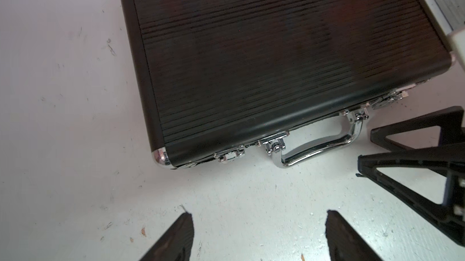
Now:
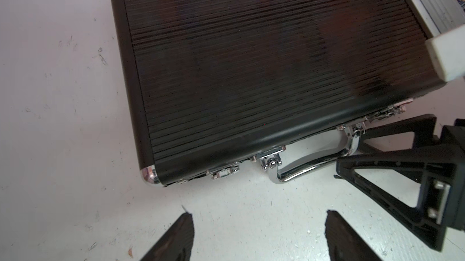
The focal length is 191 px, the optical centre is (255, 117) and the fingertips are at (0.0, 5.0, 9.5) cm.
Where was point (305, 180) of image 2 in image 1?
[308, 164]
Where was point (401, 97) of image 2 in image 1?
[404, 82]
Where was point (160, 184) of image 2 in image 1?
[171, 165]
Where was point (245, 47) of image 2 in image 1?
[249, 35]
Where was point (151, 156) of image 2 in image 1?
[161, 139]
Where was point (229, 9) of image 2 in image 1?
out of view
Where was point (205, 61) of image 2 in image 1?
[211, 48]
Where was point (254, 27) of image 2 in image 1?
[258, 15]
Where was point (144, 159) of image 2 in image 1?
[155, 141]
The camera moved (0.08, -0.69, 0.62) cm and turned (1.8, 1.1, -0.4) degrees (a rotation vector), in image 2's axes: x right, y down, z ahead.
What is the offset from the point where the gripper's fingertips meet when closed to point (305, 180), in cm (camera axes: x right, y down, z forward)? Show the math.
Same point in image 1: (308, 164)
Lens distortion: small
Corrected for the turn = (308, 164) rotated by (-1.8, -1.1, 0.4) degrees = (304, 171)
Disparity in y = 171 - 180 = -9 px, too small to triangulate
Estimated depth ≈ 21.1 cm
Right of the camera ≈ 5.5 cm
Down from the camera ≈ 6.5 cm
Offset = (right, down, depth) - fingertips = (5.5, 6.5, 21.1) - (0.0, 5.0, 9.5) = (5.5, 1.5, 11.6) cm
Between the fingers? no
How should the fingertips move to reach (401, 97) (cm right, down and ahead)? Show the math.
Same point in image 1: (404, 82)
Lens distortion: small
Corrected for the turn = (404, 82) rotated by (-1.8, -1.1, 0.4) degrees = (398, 90)
Disparity in y = 90 - 97 = -7 px, too small to triangulate
Estimated depth ≈ 17.8 cm
Right of the camera = (x - centre x) · depth / focal length = (401 - 255) · 17.8 / 191 = 13.6 cm
Down from the camera = (y - centre y) · depth / focal length = (97 - 117) · 17.8 / 191 = -1.9 cm
Offset = (right, down, depth) - fingertips = (13.6, -1.9, 17.8) - (0.0, 5.0, 9.5) = (13.6, -6.9, 8.3) cm
Between the fingers? no
